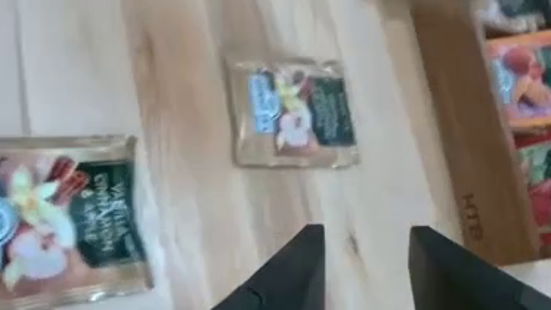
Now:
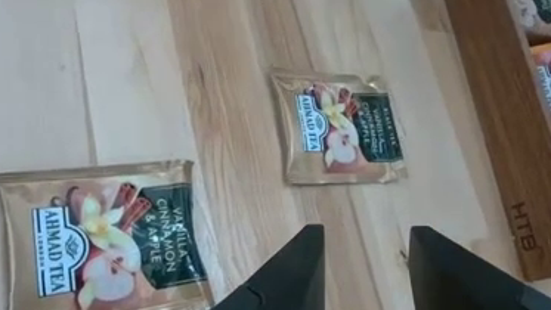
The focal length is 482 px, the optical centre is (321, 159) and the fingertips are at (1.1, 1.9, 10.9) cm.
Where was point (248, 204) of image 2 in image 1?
[194, 183]
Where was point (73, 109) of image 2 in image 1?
[6, 76]
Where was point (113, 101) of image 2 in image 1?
[51, 69]
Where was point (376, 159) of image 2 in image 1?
[328, 144]
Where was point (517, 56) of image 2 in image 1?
[474, 49]
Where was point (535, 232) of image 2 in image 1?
[483, 222]
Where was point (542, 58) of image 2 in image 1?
[498, 52]
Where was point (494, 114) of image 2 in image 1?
[449, 105]
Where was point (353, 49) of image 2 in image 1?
[310, 32]
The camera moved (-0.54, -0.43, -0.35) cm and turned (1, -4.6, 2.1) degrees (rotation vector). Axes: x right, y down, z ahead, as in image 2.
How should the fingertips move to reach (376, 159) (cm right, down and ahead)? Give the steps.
In image 1: (328, 144)
Lens distortion: small, but the parallax is too slight for a reliable depth
Depth by eye ~ 27.7 cm
Right of the camera = (x - centre x) * depth / focal length = (376 - 321) * 27.7 / 482 = 3.2 cm
Down from the camera = (y - centre y) * depth / focal length = (159 - 159) * 27.7 / 482 = 0.0 cm
From the fingertips = (right, down, depth) - fingertips = (3.2, 0.0, 27.7) - (1.1, 1.9, 10.9) = (2.1, -1.9, 16.8) cm
Would closing now pinch that exact spot? no
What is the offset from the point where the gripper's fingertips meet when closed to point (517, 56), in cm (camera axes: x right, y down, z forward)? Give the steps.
In image 1: (474, 49)
Lens distortion: small
Corrected for the turn = (474, 49) rotated by (-1, 4.6, -2.1) degrees = (513, 48)
Disparity in y = 48 - 56 = -8 px, too small to triangulate
Depth by eye ~ 31.2 cm
Right of the camera = (x - centre x) * depth / focal length = (517 - 321) * 31.2 / 482 = 12.7 cm
Down from the camera = (y - centre y) * depth / focal length = (56 - 159) * 31.2 / 482 = -6.7 cm
From the fingertips = (right, down, depth) - fingertips = (12.7, -6.7, 31.2) - (1.1, 1.9, 10.9) = (11.6, -8.6, 20.3) cm
Would closing now pinch that exact spot? no
